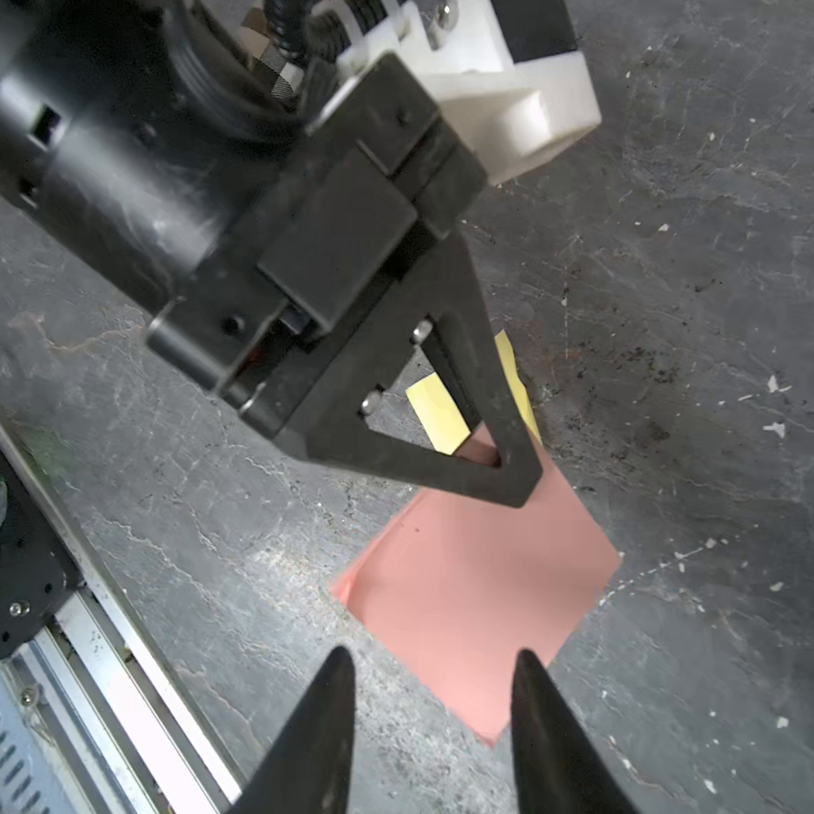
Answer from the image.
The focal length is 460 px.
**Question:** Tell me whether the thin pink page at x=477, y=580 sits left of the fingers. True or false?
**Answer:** false

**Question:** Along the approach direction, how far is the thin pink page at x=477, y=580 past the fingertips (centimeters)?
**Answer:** 4.4 centimeters

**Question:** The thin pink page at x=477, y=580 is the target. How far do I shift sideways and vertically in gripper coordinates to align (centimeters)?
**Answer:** 1.2 centimeters right, 2.2 centimeters down

